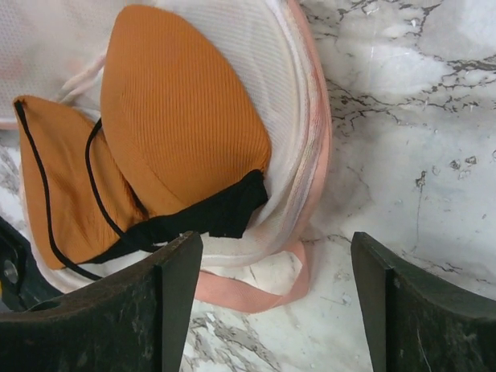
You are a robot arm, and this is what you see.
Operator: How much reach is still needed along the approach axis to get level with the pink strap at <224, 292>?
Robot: approximately 2.5 centimetres
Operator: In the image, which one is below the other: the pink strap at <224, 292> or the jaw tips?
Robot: the pink strap at <224, 292>
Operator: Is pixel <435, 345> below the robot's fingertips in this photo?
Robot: yes
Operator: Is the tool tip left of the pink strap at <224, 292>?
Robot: no
